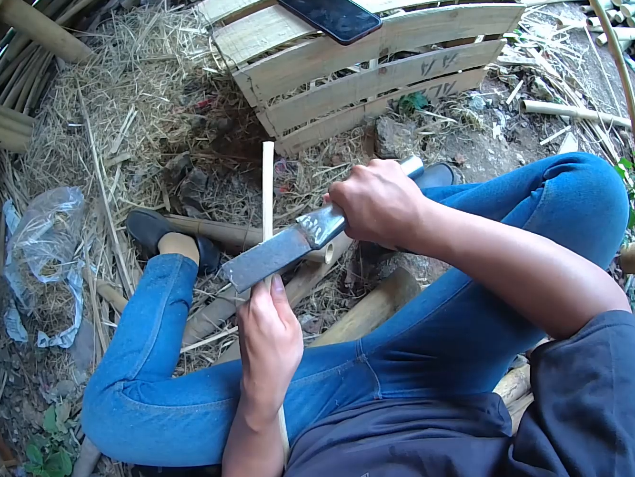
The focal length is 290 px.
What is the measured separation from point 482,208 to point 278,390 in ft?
1.130

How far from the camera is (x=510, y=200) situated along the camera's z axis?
321mm

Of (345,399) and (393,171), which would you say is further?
(345,399)

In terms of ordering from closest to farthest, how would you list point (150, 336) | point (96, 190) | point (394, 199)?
point (394, 199), point (150, 336), point (96, 190)

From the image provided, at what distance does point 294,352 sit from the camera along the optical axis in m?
0.290

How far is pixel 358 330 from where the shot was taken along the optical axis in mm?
550

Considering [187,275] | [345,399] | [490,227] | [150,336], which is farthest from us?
[187,275]

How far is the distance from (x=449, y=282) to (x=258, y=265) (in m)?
0.250

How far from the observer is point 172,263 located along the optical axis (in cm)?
53.5

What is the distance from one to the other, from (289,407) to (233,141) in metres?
0.622

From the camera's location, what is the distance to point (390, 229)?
0.303 m

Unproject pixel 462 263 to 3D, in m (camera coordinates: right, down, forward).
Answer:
(0.144, 0.022, 0.265)

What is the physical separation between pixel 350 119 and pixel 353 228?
413 millimetres

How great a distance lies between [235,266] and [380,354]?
234 mm

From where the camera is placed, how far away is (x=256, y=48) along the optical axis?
1.127ft

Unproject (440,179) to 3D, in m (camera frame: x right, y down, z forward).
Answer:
(0.268, -0.129, 0.591)

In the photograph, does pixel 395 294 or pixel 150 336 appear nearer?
pixel 150 336

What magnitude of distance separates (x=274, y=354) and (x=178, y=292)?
326 millimetres

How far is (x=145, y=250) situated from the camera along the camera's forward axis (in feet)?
2.278

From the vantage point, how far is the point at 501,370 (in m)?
0.324

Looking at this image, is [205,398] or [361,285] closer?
[205,398]

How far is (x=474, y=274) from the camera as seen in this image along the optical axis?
259mm

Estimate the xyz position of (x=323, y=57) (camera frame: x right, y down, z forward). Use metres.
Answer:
(0.014, -0.275, 0.384)
